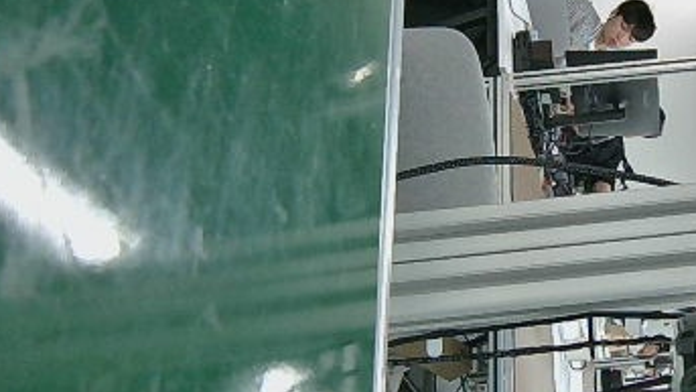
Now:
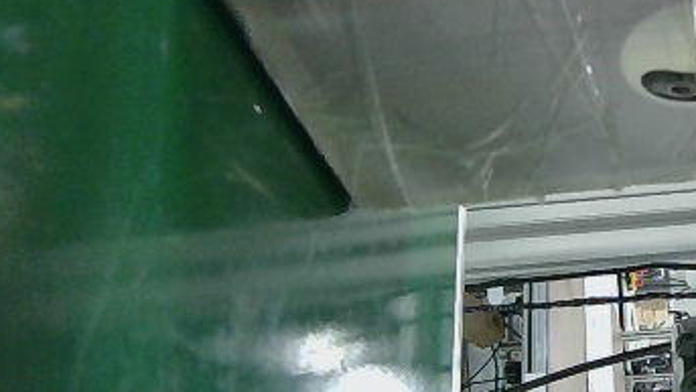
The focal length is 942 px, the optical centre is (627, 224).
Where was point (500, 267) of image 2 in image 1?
[437, 320]
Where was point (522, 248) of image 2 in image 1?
[459, 301]
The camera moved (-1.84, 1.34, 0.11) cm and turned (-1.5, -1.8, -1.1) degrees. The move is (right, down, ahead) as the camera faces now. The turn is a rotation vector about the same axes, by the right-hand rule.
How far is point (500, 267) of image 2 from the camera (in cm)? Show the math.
In image 1: (437, 320)
Lens distortion: small
Corrected for the turn = (437, 320) rotated by (1.5, 1.8, 1.1) degrees = (466, 291)
Disparity in x = 466 - 500 = -34 px
Pixels from centre = 466 - 627 = -161 px
Depth = (focal length × move right - pixels from centre × move ahead) / disparity = (942 × (-1.84) - (-161) × 0.11) / (-34) = (-1733.28 - (-17.71)) / (-34) = -1715.57 / (-34) = 50.5 cm
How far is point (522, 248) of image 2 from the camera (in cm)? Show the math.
In image 1: (459, 301)
Lens distortion: small
Corrected for the turn = (459, 301) rotated by (1.5, 1.8, 1.1) degrees = (488, 273)
Disparity in x = 488 - 522 = -34 px
Pixels from centre = 488 - 627 = -139 px
Depth = (focal length × move right - pixels from centre × move ahead) / disparity = (942 × (-1.84) - (-139) × 0.11) / (-34) = (-1733.28 - (-15.29)) / (-34) = -1717.99 / (-34) = 50.5 cm
